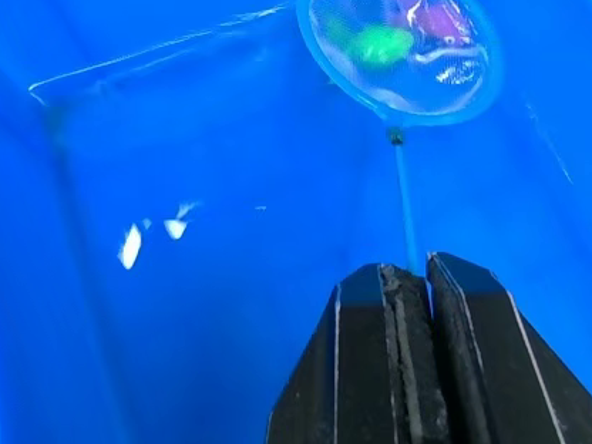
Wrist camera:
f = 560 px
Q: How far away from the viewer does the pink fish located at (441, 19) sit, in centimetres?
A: About 16.3 centimetres.
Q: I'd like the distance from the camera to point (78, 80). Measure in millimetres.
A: About 212 millimetres.
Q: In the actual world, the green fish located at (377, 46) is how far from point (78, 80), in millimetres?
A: About 113 millimetres.
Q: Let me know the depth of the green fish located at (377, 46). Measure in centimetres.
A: About 17.0 centimetres.
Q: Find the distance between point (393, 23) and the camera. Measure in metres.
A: About 0.169 metres.
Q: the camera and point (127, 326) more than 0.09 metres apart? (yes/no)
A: Yes.
